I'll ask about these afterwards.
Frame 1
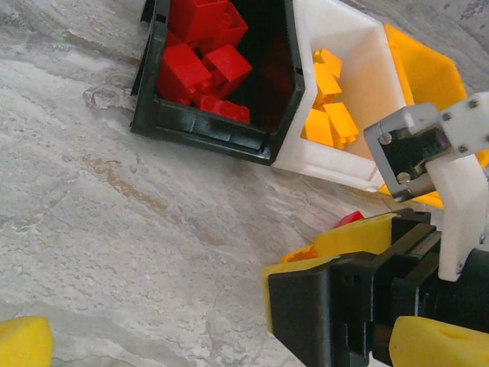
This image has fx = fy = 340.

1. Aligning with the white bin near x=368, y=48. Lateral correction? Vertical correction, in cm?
right: 15.8 cm / up: 7.1 cm
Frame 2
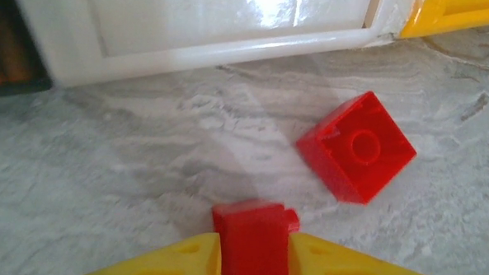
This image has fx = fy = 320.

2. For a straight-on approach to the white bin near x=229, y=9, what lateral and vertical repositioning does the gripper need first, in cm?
left: 0.8 cm / up: 6.2 cm
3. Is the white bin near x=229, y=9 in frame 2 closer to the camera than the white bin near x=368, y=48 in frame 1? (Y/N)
Y
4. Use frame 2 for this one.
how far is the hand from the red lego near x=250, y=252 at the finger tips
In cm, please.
0.4 cm
